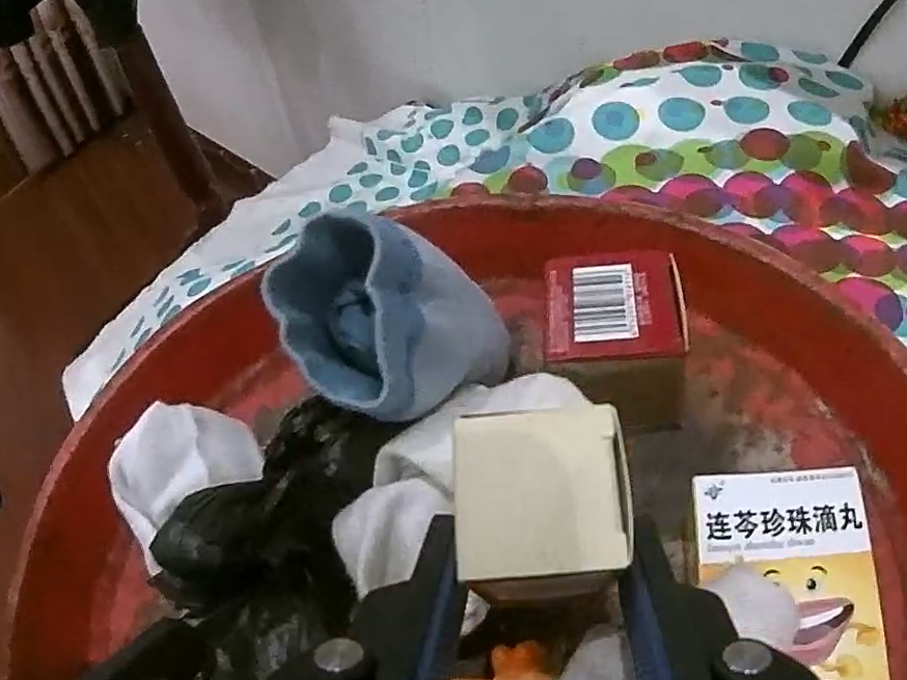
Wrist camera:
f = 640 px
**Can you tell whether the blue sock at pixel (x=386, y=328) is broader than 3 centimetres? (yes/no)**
Yes

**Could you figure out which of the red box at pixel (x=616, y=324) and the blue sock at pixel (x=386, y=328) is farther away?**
My answer is the red box.

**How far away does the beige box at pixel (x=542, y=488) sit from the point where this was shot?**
10.4 centimetres.

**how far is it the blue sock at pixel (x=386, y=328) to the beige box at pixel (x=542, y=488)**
About 7.4 centimetres, straight-line.

